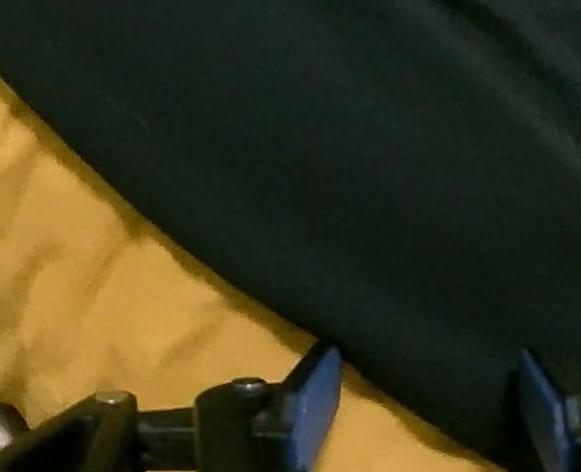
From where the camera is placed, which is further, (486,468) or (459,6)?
(459,6)

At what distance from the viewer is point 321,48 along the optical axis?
0.748 feet

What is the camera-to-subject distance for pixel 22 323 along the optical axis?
0.630 ft

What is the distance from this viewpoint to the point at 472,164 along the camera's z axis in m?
0.217

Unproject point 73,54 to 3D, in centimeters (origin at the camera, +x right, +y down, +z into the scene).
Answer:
(-8.4, -6.6, 22.0)

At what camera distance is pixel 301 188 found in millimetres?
208

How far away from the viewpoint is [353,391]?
0.191 m

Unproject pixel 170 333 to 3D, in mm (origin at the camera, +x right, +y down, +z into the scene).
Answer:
(-38, 30, 190)

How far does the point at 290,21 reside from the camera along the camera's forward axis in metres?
0.232

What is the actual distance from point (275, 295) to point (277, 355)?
0.019 m

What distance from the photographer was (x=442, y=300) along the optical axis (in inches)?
7.94

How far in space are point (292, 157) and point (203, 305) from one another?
0.058 m

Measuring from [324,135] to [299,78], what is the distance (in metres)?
0.025

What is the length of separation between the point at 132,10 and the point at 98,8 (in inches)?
0.58

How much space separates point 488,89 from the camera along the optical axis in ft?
0.748

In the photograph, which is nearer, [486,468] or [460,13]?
[486,468]

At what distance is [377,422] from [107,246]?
10.2 centimetres

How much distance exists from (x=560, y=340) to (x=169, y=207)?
14.0 centimetres

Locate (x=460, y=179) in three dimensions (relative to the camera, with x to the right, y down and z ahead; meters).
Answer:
(0.060, -0.020, 0.215)

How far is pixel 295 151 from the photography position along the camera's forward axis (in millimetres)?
213
